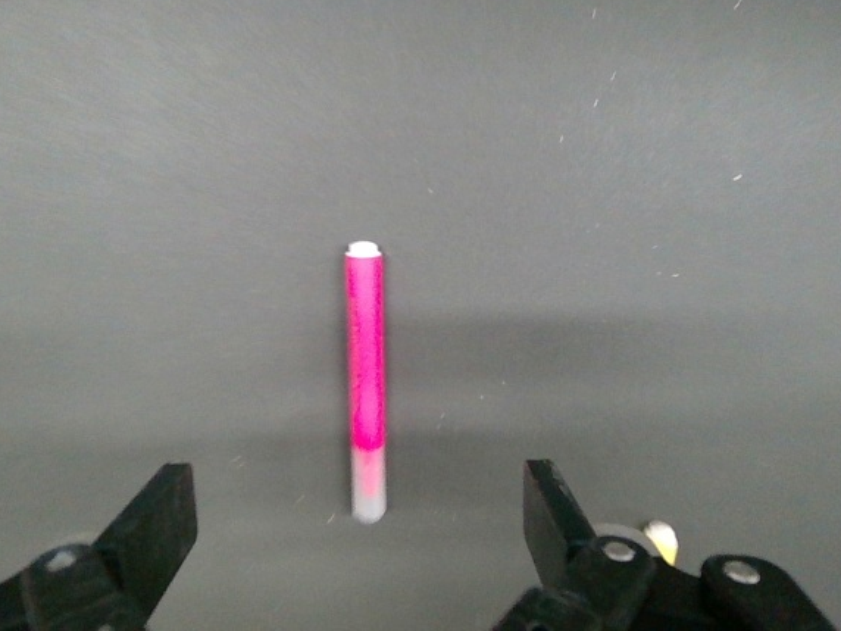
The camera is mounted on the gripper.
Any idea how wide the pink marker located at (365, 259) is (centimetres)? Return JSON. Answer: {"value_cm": 1.7}
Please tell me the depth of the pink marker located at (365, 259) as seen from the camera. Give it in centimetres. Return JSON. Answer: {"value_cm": 26.5}
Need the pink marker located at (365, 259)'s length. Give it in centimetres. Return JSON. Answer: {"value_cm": 14.1}
